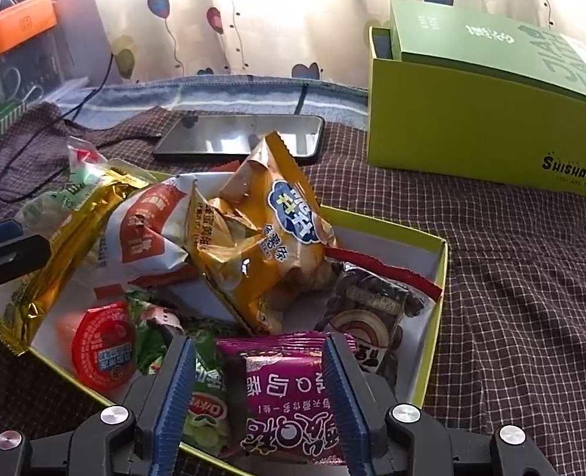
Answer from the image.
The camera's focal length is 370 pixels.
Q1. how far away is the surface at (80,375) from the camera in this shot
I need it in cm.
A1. 14.4 centimeters

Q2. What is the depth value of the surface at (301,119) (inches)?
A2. 13.8 inches

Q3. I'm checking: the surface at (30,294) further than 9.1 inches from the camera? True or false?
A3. false

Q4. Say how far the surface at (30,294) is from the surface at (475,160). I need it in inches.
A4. 13.1 inches

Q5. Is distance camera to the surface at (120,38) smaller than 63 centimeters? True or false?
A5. true

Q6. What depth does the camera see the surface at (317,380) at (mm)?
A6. 141 millimeters

